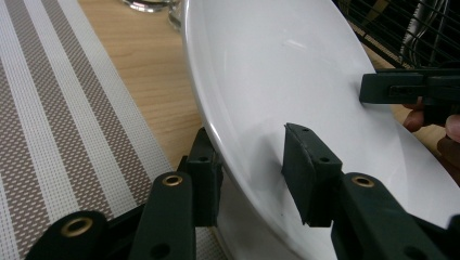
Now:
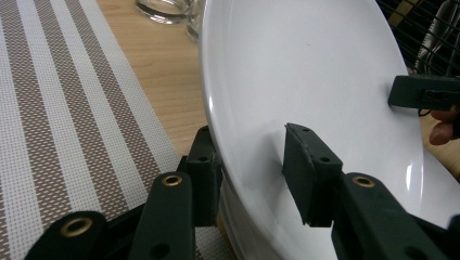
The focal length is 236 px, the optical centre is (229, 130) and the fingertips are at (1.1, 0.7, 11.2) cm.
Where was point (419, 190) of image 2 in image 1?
[404, 178]
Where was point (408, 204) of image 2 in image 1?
[397, 193]
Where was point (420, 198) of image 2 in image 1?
[406, 187]
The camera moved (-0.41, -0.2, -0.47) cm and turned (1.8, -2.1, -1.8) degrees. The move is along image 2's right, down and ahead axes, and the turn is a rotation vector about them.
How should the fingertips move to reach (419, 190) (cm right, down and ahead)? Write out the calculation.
In image 1: (404, 178)
Lens distortion: small
With the camera's turn undone = (404, 178) rotated by (-1.8, 2.1, 1.8) degrees = (417, 193)
Shift in y = 193 − 190 = 3 px, too small to triangulate
Depth by eye ≈ 18.2 cm
Right of the camera ≈ 14.8 cm
Down from the camera ≈ 4.7 cm
Offset = (right, down, depth) − fingertips = (14.8, 4.7, 18.2) − (1.1, 0.7, 11.2) = (13.7, 4.0, 7.0) cm
If I closed now, would that point be between the fingertips? no
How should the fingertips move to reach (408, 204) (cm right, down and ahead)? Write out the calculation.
In image 1: (397, 193)
Lens distortion: small
With the camera's turn undone = (397, 193) rotated by (-1.8, 2.1, 1.8) degrees = (410, 208)
Shift in y = 208 − 204 = 4 px, too small to triangulate
Depth by eye ≈ 17.5 cm
Right of the camera ≈ 13.4 cm
Down from the camera ≈ 5.6 cm
Offset = (right, down, depth) − fingertips = (13.4, 5.6, 17.5) − (1.1, 0.7, 11.2) = (12.3, 4.9, 6.3) cm
If I closed now, would that point be between the fingertips? no
